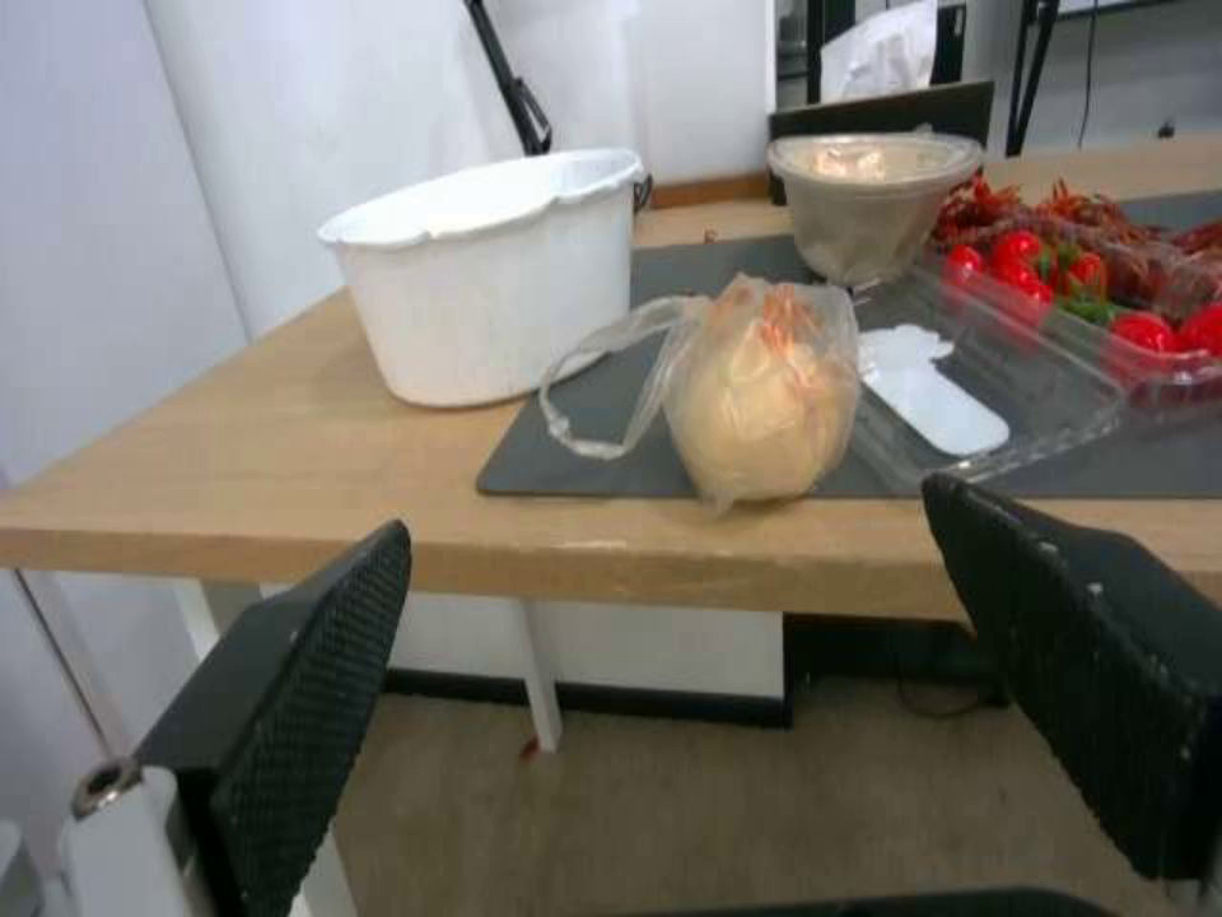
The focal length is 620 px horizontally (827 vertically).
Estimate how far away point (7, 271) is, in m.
0.762
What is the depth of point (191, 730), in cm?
7.1
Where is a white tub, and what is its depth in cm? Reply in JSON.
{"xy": [490, 275], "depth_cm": 36.3}
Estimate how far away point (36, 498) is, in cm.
41.4
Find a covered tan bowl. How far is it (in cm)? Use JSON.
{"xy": [872, 198], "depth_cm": 38.8}
